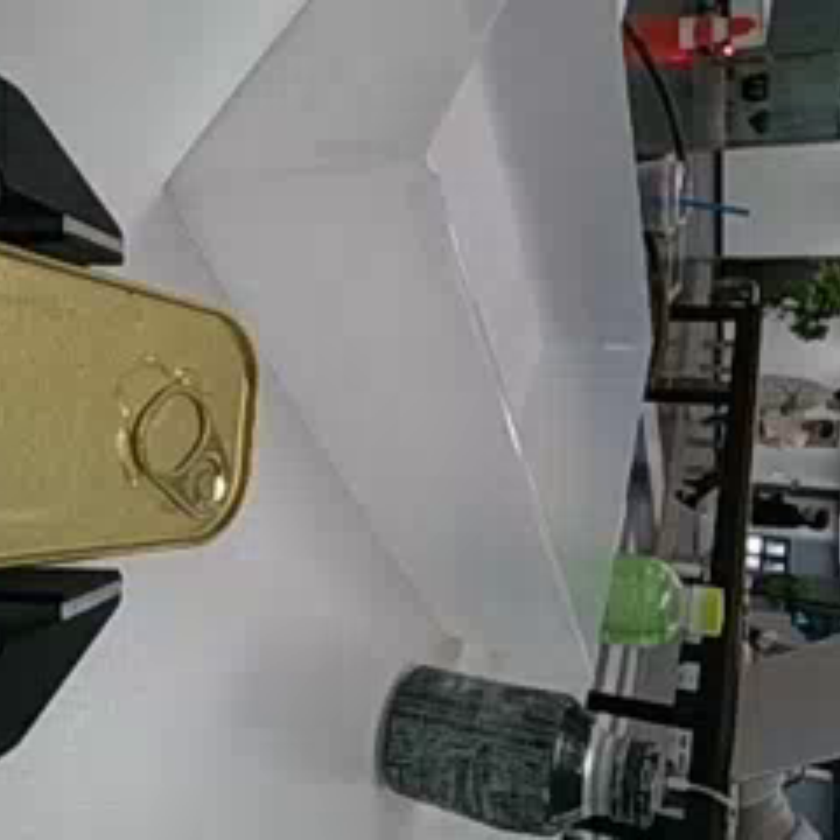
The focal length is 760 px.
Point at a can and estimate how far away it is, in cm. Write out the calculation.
Pixel: (29, 393)
Edge pixels: (31, 253), (31, 561)
Span in pixels = 561 − 253 = 308 px
Physical span ≈ 5.5 cm
Depth = focal length × physical span / span in pixels = 760 × 5.5 / 308 = 13.6 cm
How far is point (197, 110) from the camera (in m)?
0.241
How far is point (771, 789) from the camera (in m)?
1.385
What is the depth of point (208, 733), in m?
0.261
